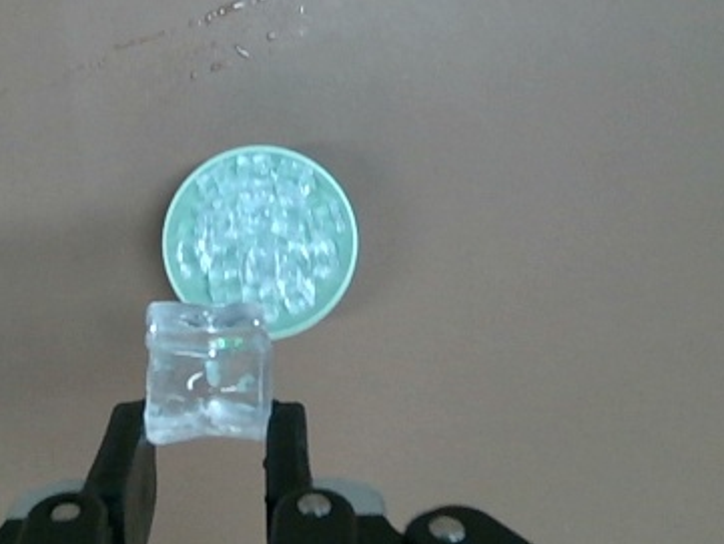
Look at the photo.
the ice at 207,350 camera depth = 17.5 centimeters
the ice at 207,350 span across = 2.7 centimeters
